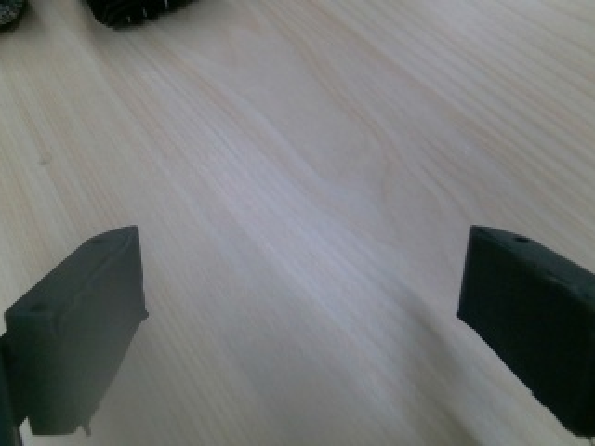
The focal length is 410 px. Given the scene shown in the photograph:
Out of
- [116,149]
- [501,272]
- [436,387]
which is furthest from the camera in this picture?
[116,149]

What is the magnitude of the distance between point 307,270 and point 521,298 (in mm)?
66

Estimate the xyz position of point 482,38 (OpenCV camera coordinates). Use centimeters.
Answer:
(7.9, -8.0, 18.0)

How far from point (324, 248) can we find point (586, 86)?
123 mm

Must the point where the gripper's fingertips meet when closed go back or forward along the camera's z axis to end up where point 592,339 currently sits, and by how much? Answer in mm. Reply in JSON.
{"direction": "back", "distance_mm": 47}

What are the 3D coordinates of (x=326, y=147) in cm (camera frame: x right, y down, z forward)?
(1.1, -2.9, 15.5)

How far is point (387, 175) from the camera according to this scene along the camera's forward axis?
149 mm

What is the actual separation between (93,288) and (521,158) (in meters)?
0.146

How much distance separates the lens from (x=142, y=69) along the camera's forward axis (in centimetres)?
17.8

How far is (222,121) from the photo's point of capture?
162 millimetres

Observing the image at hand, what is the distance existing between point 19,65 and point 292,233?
160mm

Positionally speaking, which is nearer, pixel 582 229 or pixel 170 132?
pixel 582 229

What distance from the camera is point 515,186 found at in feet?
0.477

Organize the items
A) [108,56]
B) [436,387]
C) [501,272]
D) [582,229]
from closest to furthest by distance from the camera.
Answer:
[501,272] < [436,387] < [582,229] < [108,56]

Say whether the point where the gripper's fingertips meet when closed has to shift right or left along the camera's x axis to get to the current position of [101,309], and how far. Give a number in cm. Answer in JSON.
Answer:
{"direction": "left", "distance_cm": 3.6}

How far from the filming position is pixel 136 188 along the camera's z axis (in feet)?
0.487

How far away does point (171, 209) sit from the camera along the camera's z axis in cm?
14.4

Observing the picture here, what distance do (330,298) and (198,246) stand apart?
1.88 inches

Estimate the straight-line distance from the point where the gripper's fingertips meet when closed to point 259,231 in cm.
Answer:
3.0

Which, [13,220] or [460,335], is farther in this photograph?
[13,220]

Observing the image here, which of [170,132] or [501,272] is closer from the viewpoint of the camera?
[501,272]

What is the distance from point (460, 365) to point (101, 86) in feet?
0.582

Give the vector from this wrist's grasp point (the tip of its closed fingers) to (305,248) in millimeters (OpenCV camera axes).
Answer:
(3, 2, 23)

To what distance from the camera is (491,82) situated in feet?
0.550

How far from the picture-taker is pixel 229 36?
0.611ft

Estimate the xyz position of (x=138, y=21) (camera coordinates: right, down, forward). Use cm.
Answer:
(-7.9, -10.0, 19.3)

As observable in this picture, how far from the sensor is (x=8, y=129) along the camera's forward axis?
0.165m
